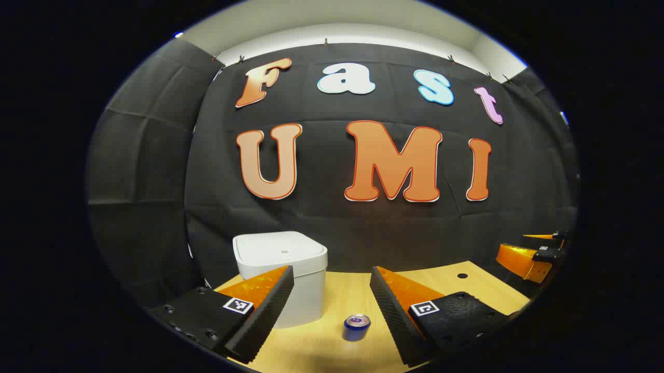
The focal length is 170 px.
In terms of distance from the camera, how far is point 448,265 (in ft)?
2.09

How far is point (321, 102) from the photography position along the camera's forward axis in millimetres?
610

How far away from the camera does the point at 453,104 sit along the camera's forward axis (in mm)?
528

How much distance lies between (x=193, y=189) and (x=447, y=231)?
1.26 metres

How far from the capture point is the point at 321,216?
0.66 meters

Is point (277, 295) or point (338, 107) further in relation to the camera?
point (338, 107)

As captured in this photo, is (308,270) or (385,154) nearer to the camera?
(308,270)

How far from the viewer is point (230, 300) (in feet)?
0.20

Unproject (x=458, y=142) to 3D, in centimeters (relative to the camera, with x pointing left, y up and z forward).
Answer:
(-55.5, 24.2, 54.4)

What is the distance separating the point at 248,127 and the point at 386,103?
62.7 cm

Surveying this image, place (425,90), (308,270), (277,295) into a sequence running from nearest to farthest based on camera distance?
(277,295)
(308,270)
(425,90)

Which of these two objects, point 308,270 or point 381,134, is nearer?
point 308,270

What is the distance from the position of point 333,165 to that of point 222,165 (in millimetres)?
539

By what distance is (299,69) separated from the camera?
2.066ft

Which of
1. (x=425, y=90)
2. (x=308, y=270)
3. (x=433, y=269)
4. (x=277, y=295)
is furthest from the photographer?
(x=433, y=269)

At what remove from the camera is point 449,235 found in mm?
610

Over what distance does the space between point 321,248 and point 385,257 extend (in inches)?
15.90

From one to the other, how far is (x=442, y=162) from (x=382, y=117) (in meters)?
0.32

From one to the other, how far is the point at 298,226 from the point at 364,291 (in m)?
0.42

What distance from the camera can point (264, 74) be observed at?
64.2 cm

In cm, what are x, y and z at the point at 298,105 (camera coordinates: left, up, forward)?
(15.0, 42.3, 63.3)

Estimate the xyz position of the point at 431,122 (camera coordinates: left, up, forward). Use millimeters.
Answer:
(-419, 330, 556)

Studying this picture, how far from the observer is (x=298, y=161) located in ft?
2.10
